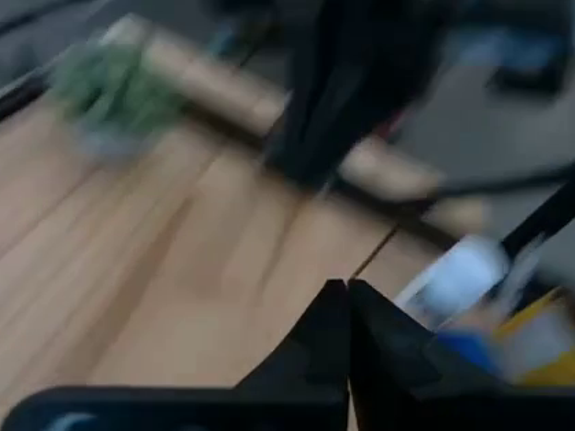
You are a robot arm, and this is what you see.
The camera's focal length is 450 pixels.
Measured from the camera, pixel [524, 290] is 691 mm away.
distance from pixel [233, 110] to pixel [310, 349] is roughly 741 mm
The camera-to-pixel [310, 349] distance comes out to 70 mm.
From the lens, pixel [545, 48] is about 166 mm away.
